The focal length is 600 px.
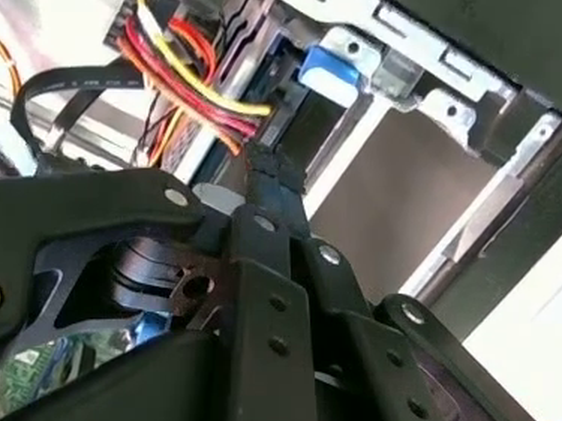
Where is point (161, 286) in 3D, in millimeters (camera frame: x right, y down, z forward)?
(-23, 15, 112)

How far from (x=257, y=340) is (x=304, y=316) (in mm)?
14

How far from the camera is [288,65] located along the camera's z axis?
174 mm

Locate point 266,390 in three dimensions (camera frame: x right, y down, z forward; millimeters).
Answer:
(-2, 22, 73)

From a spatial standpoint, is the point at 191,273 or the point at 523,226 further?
the point at 523,226

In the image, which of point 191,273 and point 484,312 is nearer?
point 191,273

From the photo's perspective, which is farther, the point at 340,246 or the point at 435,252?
the point at 340,246

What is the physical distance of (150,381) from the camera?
0.074 m

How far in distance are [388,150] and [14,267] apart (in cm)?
23.8

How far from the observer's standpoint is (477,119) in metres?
0.179

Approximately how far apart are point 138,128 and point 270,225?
0.714 feet

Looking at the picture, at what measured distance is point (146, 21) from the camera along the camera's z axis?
17.3cm

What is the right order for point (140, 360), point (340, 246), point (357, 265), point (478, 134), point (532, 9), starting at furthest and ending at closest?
1. point (340, 246)
2. point (357, 265)
3. point (478, 134)
4. point (532, 9)
5. point (140, 360)

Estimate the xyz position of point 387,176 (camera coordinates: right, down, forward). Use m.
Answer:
(0.049, -0.016, 0.284)

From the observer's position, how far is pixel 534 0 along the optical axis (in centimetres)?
15.3

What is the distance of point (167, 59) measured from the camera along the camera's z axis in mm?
171

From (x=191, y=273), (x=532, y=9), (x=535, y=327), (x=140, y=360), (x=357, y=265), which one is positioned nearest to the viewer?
(x=140, y=360)

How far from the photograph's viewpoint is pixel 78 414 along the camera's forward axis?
64mm

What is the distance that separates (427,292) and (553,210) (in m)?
0.043

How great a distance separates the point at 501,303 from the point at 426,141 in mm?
92

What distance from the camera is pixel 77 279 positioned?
0.107m

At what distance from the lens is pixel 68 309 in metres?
0.106

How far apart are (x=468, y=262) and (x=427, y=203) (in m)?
0.059
